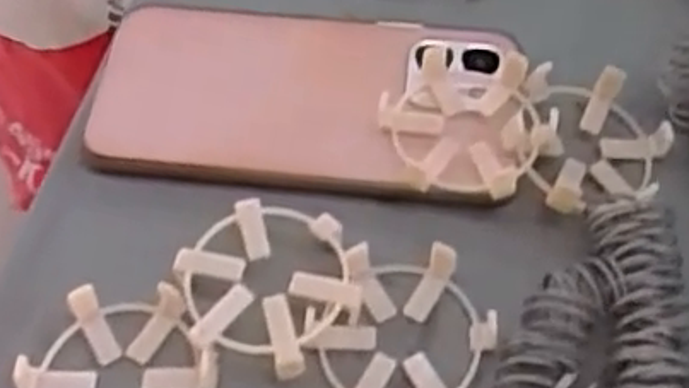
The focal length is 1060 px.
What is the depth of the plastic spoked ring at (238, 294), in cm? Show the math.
Opposite edges: (180, 289), (360, 289)
Actual size ≈ 6.2 cm
Apparent size = 360 - 180 = 180 px
Distance = focal length * actual size / apparent size = 1060 * 6.2 / 180 = 36.5 cm
